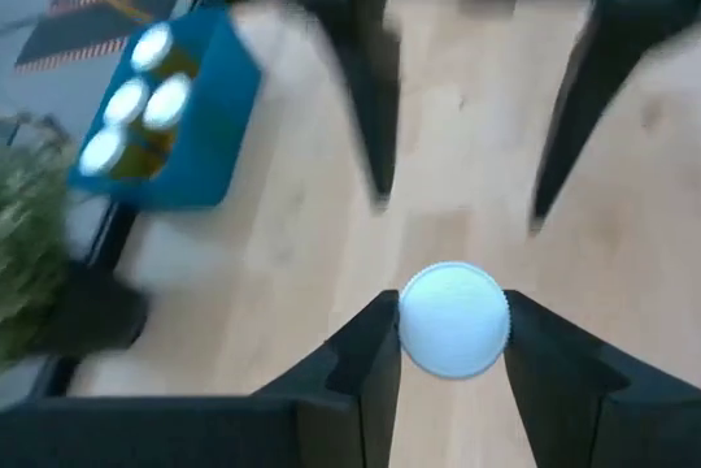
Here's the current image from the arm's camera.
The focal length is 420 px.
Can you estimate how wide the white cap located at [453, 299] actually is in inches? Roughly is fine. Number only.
1
